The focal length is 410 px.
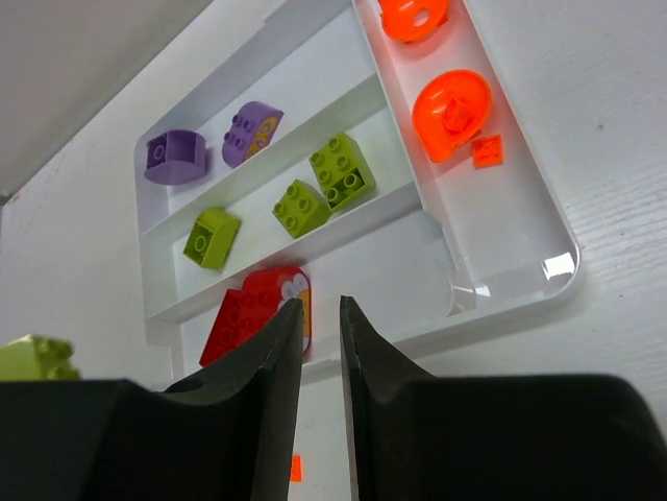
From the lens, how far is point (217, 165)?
38.1 centimetres

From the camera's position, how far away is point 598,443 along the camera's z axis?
30 mm

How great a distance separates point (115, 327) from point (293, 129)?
303 mm

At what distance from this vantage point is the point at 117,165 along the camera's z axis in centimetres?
49.8

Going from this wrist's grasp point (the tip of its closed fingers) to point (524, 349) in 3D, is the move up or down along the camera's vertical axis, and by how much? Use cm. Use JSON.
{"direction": "down", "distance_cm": 3.1}

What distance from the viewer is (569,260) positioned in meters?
0.21

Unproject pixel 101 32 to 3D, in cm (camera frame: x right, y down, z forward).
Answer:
(-26.7, -25.1, 46.4)

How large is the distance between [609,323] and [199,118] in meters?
0.37

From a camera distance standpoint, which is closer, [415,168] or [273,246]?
[415,168]

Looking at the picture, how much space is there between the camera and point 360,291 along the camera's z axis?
10.74 inches

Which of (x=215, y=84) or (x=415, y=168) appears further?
(x=215, y=84)

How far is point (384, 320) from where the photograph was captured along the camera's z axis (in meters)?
0.26

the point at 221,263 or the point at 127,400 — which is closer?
the point at 127,400

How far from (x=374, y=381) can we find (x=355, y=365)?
1.1 cm

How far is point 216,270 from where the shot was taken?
14.01 inches

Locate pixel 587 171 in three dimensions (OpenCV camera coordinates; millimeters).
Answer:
(132, -43, 213)

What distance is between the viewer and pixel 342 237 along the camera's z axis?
276 millimetres

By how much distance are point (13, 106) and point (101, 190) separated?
177 mm

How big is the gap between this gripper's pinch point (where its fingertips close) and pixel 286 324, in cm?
3.5

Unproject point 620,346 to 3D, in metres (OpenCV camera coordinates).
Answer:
(0.135, 0.044, 0.193)

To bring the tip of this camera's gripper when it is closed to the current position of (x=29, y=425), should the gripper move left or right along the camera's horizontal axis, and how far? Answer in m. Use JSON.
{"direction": "left", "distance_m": 0.019}

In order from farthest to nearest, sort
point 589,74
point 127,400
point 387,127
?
point 387,127
point 589,74
point 127,400

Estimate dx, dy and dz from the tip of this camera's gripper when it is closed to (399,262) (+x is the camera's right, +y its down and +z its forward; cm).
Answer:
(4.6, -1.4, 11.1)

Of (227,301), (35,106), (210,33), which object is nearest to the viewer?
(227,301)

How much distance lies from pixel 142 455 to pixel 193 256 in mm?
327

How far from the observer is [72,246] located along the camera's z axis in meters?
0.53

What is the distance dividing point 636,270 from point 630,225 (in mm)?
22
